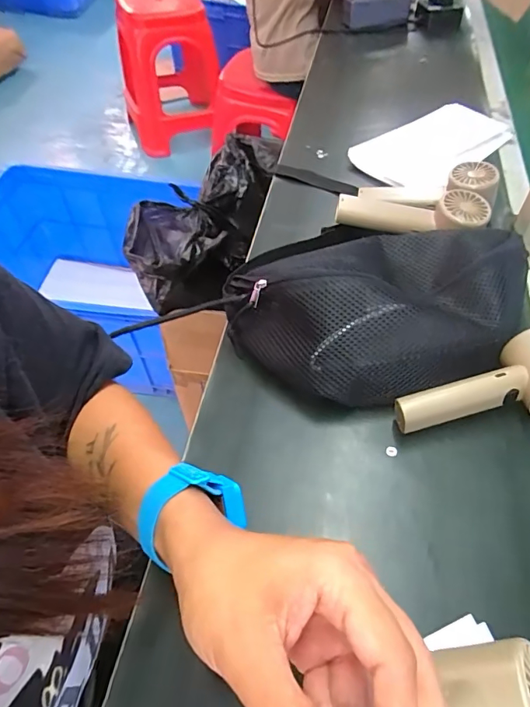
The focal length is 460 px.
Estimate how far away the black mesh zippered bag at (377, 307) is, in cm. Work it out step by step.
Edges: (227, 317), (522, 320)
Real size: about 26.6 cm
Apparent size = sqrt((522 - 227)^2 + (320 - 317)^2) = 295 px
Depth = focal length * real size / apparent size = 460 * 26.6 / 295 = 41.5 cm
